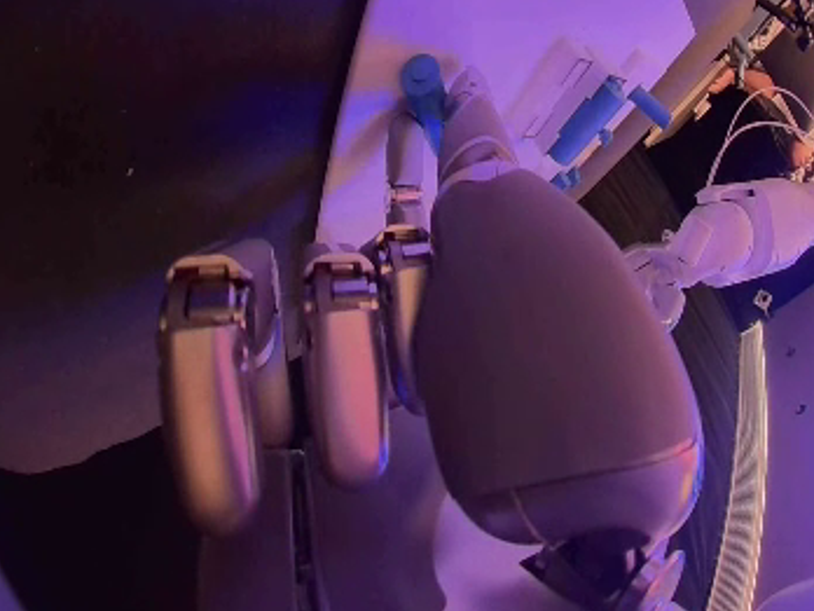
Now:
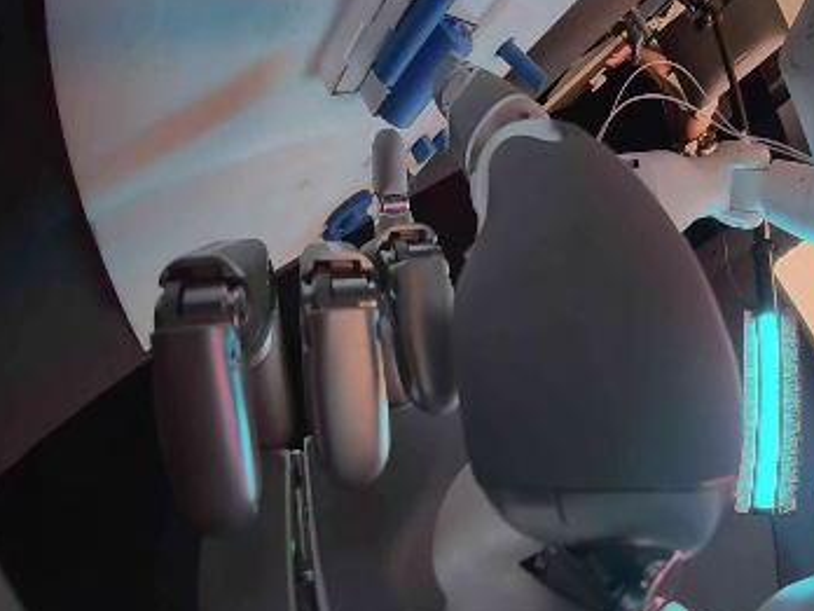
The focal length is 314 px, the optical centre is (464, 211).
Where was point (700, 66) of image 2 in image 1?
[805, 86]
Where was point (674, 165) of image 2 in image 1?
[787, 192]
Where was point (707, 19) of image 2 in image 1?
[809, 37]
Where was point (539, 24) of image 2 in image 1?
[660, 67]
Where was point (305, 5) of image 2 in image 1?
[513, 71]
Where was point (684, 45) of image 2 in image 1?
[787, 66]
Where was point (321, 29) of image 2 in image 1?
[518, 88]
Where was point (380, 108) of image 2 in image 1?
[550, 149]
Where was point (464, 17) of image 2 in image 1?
[616, 74]
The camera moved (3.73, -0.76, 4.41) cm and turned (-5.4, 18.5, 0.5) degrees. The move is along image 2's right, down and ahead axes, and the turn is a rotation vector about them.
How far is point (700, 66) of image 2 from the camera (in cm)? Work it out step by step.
Match in image 1: (805, 86)
Lens distortion: too large to triangulate
Depth by eye ~ 108.7 cm
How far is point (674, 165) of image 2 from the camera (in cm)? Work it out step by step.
Match in image 1: (787, 192)
Lens distortion: too large to triangulate
Depth by eye ~ 38.5 cm
